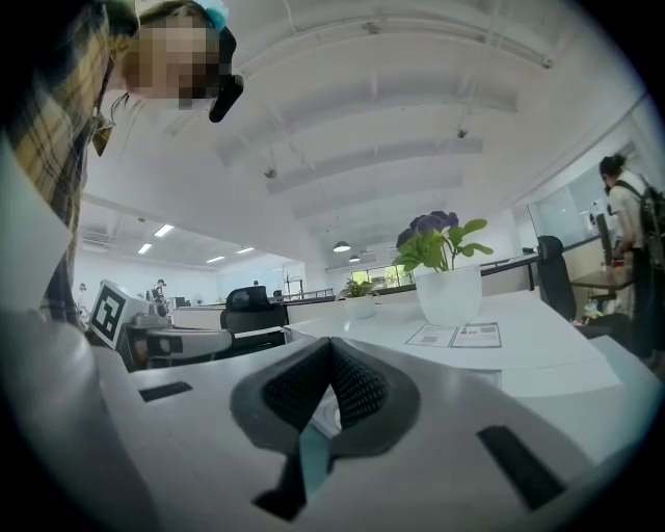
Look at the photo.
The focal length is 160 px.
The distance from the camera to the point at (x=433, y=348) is 0.12 m.
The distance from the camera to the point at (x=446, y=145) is 2.45 m.
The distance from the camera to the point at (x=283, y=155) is 2.59 m.
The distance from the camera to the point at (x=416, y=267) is 0.19 m.
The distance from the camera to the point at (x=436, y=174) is 3.27 m.
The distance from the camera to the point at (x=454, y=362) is 0.09 m.
